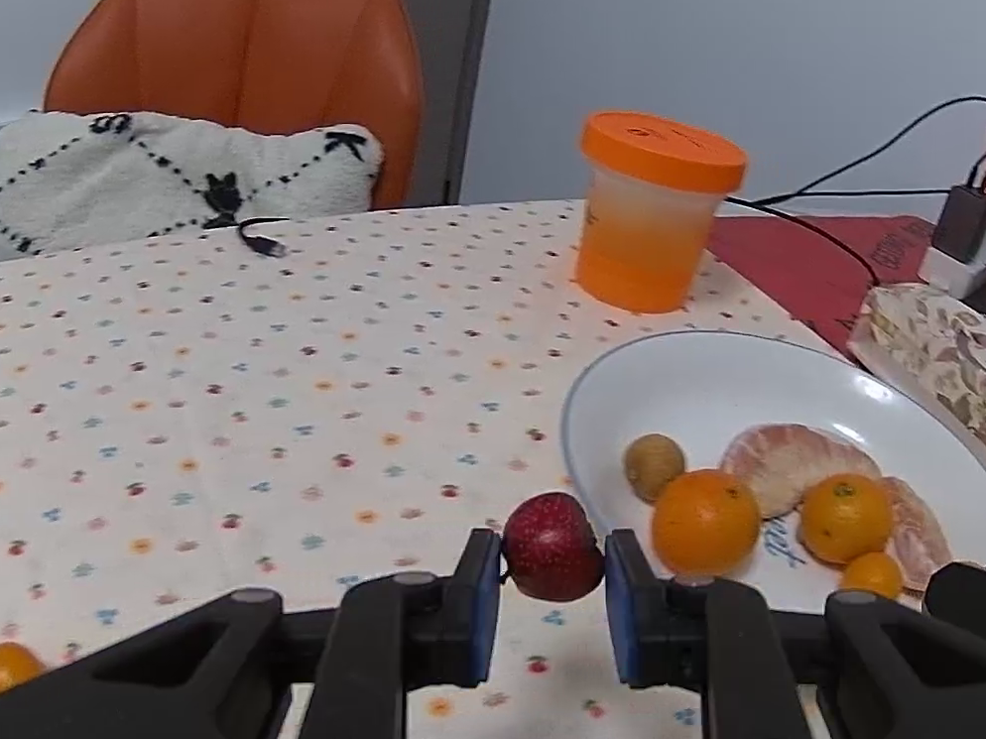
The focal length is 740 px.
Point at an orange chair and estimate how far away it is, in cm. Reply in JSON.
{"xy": [238, 67], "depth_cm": 80.5}
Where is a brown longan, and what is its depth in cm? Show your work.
Location: (655, 464)
Endpoints: (630, 484), (675, 441)
Apparent size = sqrt((675 - 630)^2 + (484 - 441)^2) = 62 px
Actual size: about 2.5 cm
Depth = focal length * actual size / apparent size = 740 * 2.5 / 62 = 29.8 cm
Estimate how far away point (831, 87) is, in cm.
96.3
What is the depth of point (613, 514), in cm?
26.7
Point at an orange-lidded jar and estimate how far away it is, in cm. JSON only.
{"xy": [655, 211], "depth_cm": 42.5}
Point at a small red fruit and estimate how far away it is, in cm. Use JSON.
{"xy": [553, 544], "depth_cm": 15.0}
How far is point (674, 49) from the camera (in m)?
1.210
